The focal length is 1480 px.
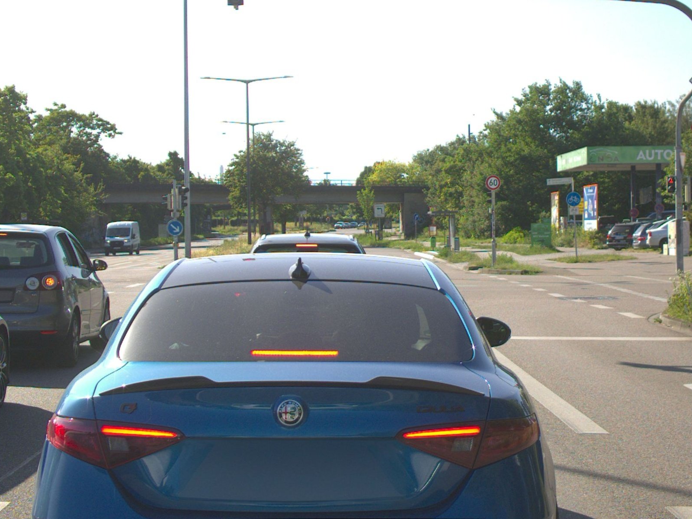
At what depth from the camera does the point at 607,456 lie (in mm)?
10140

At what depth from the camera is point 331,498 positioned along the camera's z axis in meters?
4.58

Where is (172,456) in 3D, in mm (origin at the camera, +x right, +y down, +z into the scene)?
(-533, 604, 4564)

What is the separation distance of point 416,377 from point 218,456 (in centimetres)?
72

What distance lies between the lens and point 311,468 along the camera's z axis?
4663mm

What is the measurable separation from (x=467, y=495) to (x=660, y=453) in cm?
607

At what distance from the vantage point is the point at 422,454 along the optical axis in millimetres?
4584

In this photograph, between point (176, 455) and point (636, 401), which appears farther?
point (636, 401)

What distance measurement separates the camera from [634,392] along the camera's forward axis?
47.1 feet

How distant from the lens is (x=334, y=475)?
4662 millimetres

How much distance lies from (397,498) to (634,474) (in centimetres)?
509

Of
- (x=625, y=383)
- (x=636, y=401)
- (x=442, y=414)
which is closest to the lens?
(x=442, y=414)

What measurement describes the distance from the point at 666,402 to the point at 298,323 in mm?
9508

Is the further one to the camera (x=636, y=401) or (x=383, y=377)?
(x=636, y=401)

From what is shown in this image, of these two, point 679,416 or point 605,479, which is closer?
point 605,479

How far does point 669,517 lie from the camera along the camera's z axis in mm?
7933

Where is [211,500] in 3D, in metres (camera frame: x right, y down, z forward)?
(-0.40, 0.72, 4.44)

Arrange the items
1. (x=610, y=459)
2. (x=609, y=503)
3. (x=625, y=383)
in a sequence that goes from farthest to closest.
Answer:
(x=625, y=383)
(x=610, y=459)
(x=609, y=503)

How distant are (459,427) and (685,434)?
724 cm

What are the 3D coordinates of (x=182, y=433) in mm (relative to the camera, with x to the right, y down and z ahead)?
(-502, 529, 4551)

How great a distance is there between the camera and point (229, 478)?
4591 mm

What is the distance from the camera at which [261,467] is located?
4.51 meters

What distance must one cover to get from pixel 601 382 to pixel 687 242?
47413 millimetres
